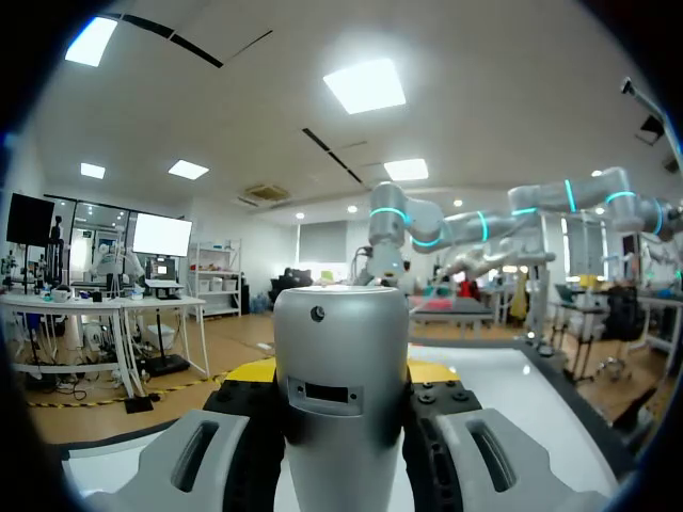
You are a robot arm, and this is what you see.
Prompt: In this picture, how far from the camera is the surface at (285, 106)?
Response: The depth is 1.828 meters.

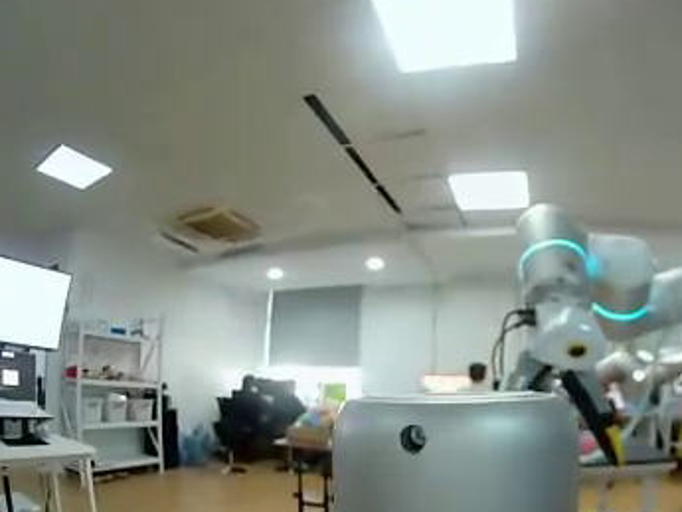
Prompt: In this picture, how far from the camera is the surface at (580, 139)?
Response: The depth is 2.395 meters.

